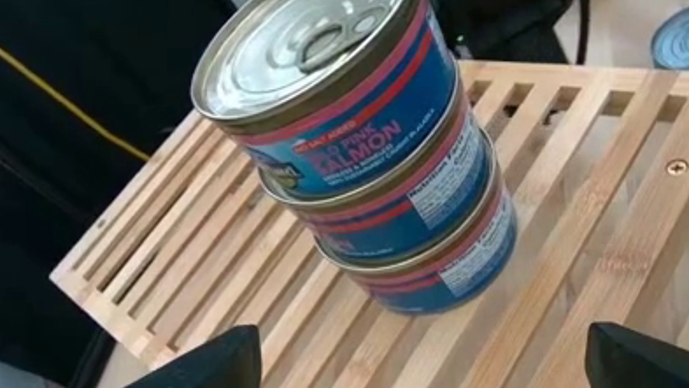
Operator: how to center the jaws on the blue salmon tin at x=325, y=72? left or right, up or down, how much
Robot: 2.3 cm left and 4.9 cm up, roughly.
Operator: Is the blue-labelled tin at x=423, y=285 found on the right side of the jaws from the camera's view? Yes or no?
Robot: Yes
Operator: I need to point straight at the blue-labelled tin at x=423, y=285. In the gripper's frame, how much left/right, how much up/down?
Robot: Go 1.2 cm right and 3.5 cm down.
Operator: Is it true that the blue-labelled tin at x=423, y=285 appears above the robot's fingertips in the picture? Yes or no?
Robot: Yes.
